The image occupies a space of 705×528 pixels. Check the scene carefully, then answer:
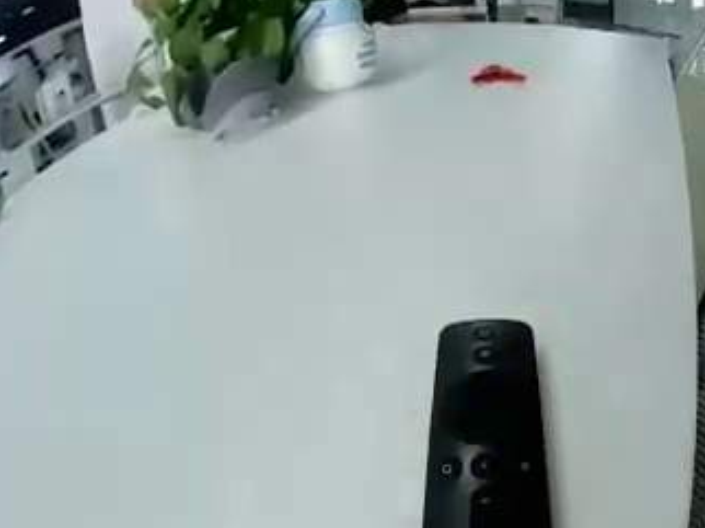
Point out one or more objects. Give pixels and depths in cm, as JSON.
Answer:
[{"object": "black remote control", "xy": [484, 526], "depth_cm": 9.1}]

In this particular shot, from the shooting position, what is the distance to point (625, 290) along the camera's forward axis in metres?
0.176

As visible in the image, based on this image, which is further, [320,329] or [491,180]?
[491,180]

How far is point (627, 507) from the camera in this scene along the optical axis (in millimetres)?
106

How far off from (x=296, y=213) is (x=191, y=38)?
41.4 cm

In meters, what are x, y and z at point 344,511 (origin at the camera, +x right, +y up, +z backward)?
(-0.006, -0.076, -0.132)

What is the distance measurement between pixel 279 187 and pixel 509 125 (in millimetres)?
174

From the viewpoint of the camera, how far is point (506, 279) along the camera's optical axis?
19.6 cm

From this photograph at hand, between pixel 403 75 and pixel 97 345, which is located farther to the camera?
pixel 403 75

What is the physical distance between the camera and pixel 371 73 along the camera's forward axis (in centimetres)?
51.3

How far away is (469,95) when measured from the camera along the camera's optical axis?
39.4 cm

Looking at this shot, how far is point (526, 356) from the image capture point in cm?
14.3

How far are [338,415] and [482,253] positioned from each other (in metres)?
0.105

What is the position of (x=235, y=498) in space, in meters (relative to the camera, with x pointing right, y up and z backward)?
(-0.046, -0.078, -0.144)

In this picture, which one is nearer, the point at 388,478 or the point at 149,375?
the point at 388,478

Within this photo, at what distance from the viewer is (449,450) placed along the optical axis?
0.369 ft

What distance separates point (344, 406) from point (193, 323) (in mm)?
101

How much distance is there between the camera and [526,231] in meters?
0.221
